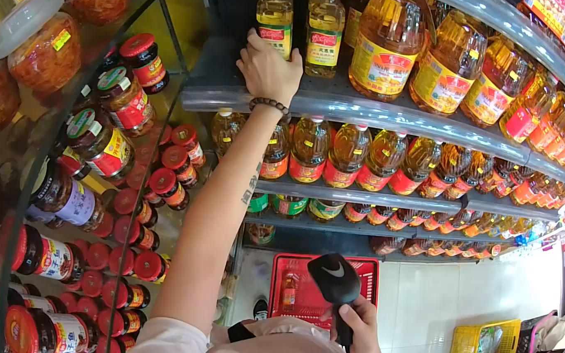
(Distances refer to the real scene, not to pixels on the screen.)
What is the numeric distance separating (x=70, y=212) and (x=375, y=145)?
2.281 ft

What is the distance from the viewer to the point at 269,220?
1.223 meters

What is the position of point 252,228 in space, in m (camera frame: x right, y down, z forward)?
(-0.160, 0.285, 1.358)

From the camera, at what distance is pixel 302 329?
21.12 inches

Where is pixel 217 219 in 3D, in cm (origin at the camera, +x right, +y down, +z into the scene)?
(-8.7, 5.8, 33.2)

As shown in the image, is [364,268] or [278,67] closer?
[278,67]

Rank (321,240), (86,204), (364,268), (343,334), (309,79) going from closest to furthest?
(86,204) → (343,334) → (309,79) → (364,268) → (321,240)

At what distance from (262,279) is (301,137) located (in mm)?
1248

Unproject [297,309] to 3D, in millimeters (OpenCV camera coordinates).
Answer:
(91, 669, 1165)

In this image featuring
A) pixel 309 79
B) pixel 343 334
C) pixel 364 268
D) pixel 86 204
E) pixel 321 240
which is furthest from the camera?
pixel 321 240

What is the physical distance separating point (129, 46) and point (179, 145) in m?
0.298

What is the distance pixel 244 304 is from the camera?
147.6 cm

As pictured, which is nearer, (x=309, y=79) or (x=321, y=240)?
(x=309, y=79)

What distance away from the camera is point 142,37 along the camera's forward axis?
0.358 meters

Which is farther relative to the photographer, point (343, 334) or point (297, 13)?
point (297, 13)

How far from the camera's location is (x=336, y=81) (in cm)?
48.5

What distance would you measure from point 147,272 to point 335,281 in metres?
0.375

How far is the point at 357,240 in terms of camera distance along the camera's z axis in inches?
61.44

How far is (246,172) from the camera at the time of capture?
1.199 ft

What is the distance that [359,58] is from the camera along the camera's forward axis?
1.359ft

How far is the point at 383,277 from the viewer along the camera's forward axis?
179.4cm

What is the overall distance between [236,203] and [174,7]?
625 mm

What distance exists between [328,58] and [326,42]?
0.041m
